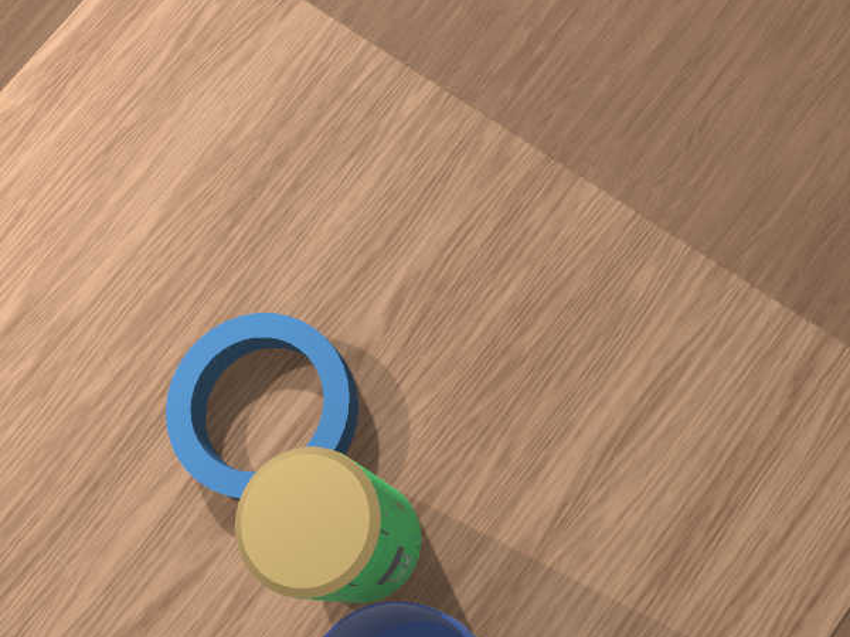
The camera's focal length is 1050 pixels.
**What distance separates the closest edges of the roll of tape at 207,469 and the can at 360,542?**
8 mm

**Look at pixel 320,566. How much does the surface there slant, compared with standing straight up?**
90°

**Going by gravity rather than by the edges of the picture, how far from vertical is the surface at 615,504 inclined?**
90°

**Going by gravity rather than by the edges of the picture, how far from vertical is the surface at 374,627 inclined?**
10°

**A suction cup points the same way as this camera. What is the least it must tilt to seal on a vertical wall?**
72°

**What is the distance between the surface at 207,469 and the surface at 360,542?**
153 mm

